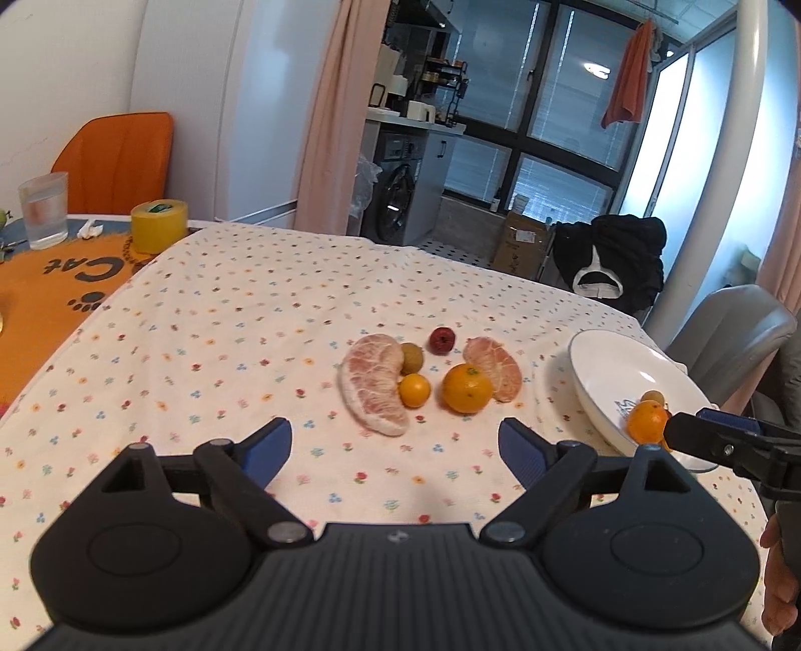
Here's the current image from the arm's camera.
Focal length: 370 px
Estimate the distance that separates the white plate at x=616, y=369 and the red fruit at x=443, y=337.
roughly 8.1 in
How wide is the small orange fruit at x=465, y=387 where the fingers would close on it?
roughly 1.5 in
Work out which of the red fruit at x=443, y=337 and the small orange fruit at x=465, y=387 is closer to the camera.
the small orange fruit
